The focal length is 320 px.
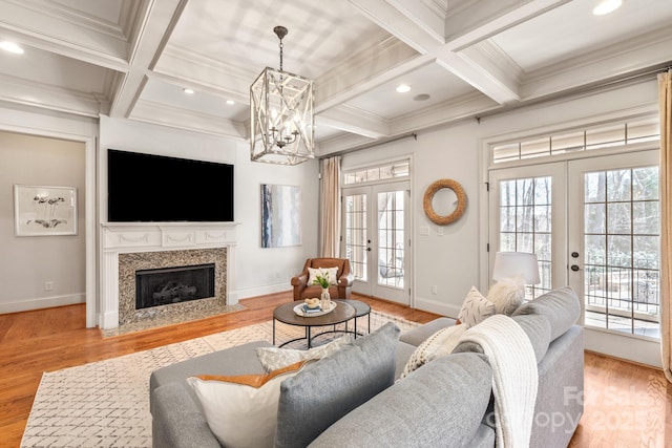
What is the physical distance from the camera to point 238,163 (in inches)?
207

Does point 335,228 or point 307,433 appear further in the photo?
point 335,228

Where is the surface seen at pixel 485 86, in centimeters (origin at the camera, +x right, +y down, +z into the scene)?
(146, -134, 309)

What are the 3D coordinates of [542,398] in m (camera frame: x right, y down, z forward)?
(0.96, 0.81, 1.48)

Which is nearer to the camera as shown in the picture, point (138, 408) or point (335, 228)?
point (138, 408)

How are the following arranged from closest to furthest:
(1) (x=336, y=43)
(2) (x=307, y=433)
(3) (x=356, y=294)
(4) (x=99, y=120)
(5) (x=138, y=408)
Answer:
1. (2) (x=307, y=433)
2. (5) (x=138, y=408)
3. (1) (x=336, y=43)
4. (4) (x=99, y=120)
5. (3) (x=356, y=294)

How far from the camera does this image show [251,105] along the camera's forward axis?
8.11 ft

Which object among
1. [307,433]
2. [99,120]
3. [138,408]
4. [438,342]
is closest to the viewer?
[307,433]

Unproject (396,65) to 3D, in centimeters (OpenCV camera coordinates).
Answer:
(50, -132, 266)

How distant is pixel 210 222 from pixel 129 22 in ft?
9.11

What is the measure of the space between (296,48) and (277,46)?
0.53 feet

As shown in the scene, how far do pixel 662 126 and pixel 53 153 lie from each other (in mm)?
7424

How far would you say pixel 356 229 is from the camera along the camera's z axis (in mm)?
5773

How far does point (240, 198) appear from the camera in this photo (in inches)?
210

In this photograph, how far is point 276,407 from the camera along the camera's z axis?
1.04 metres

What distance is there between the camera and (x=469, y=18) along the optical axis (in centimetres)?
216

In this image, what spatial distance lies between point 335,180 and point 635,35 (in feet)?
13.8

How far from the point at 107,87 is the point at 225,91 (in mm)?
1533

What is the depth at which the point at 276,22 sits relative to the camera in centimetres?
242

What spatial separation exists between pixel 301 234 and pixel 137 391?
3929mm

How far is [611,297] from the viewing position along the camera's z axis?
3.07 meters

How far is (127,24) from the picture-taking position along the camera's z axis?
2428mm

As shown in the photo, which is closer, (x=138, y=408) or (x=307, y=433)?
(x=307, y=433)
